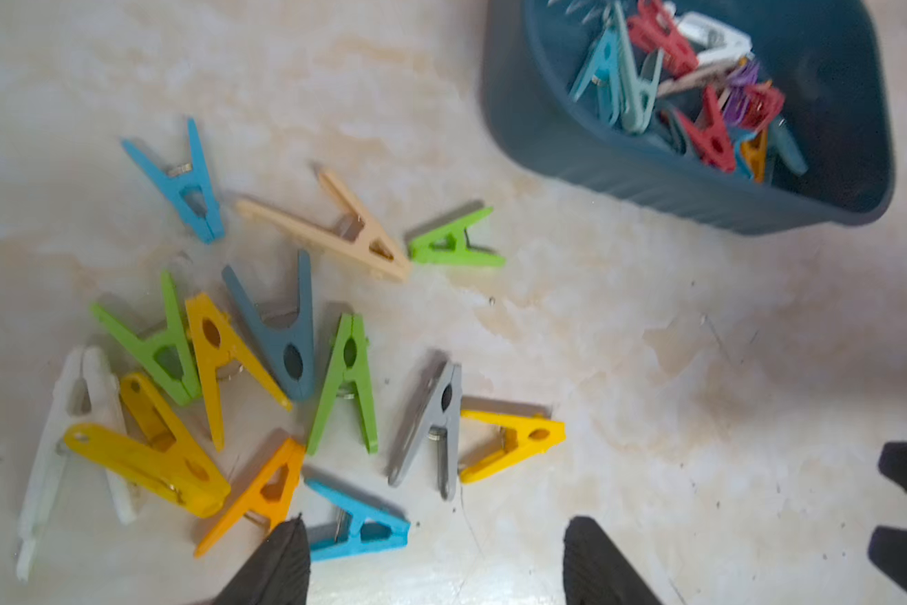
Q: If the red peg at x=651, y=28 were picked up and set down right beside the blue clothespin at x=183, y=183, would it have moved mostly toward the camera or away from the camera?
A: toward the camera
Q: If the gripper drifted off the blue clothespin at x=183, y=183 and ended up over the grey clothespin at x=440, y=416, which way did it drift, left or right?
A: right
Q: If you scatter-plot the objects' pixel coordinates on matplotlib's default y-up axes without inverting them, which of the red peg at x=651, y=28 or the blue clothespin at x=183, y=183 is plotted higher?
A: the blue clothespin
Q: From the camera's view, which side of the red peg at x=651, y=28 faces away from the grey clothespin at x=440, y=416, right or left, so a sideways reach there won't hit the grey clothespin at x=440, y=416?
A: right
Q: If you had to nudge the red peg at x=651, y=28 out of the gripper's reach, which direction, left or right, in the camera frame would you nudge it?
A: right
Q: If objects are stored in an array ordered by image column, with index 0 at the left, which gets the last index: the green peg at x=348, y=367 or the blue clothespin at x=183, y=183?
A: the green peg
